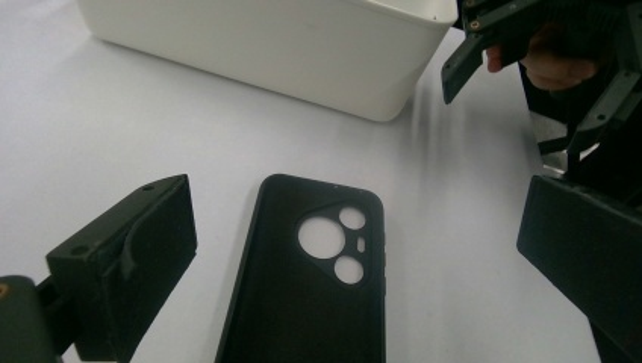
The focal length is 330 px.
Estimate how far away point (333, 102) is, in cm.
26.2
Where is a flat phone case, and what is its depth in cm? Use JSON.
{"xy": [309, 279], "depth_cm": 18.1}
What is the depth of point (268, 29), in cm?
22.4
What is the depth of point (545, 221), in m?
0.083
